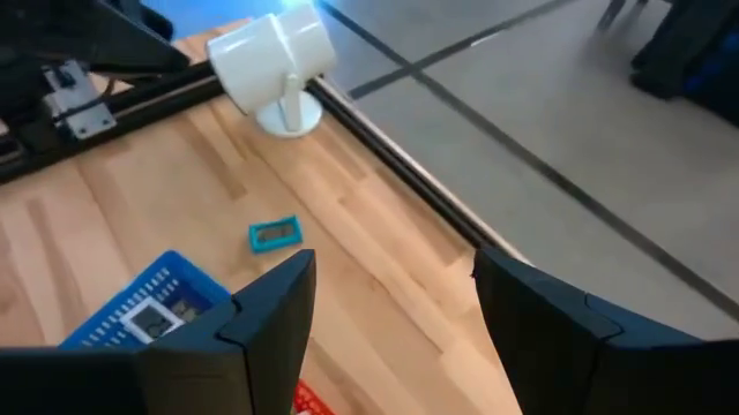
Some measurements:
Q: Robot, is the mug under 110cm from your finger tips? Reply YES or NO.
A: YES.
